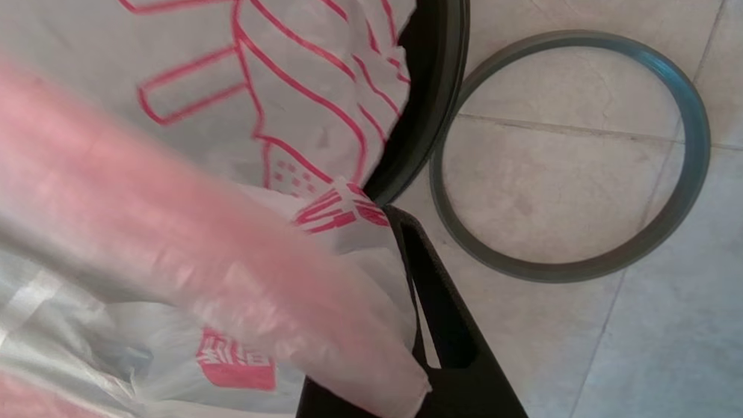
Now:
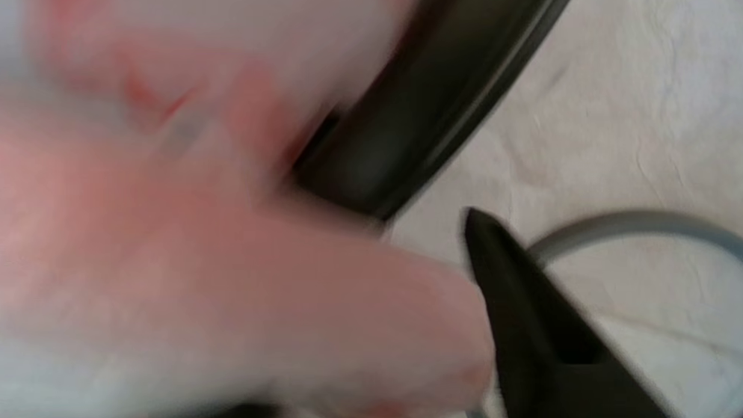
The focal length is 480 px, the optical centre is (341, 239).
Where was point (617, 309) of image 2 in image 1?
[545, 121]
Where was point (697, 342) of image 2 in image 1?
[617, 135]
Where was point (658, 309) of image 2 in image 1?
[577, 114]
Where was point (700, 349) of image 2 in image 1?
[621, 141]
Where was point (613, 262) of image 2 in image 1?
[530, 81]
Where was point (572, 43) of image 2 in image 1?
out of view
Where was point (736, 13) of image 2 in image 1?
out of view
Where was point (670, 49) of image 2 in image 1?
out of view
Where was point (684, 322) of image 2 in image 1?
[602, 121]
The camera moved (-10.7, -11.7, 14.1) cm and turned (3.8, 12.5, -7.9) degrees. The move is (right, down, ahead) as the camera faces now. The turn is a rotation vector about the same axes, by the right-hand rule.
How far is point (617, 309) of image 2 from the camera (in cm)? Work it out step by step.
Match in image 1: (545, 121)
Lens distortion: small
With the camera's turn undone = (545, 121) rotated by (-3.8, -12.5, 7.9) degrees = (440, 181)
Shift in x = 440 - 617 = -177 px
Pixels from centre = 440 - 341 = 99 px
Depth = (focal length * move right - pixels from centre * move ahead) / shift = (480 * (-10.7) - 99 * 14.1) / (-177) = (-5136 - 1395.9) / (-177) = -6531.9 / (-177) = 36.9 cm
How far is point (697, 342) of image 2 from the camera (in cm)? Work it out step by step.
Match in image 1: (617, 135)
Lens distortion: small
With the camera's turn undone = (617, 135) rotated by (-3.8, -12.5, 7.9) degrees = (498, 204)
Shift in x = 498 - 697 = -199 px
Pixels from centre = 498 - 341 = 157 px
Depth = (focal length * move right - pixels from centre * move ahead) / shift = (480 * (-10.7) - 157 * 14.1) / (-199) = (-5136 - 2213.7) / (-199) = -7349.7 / (-199) = 36.9 cm
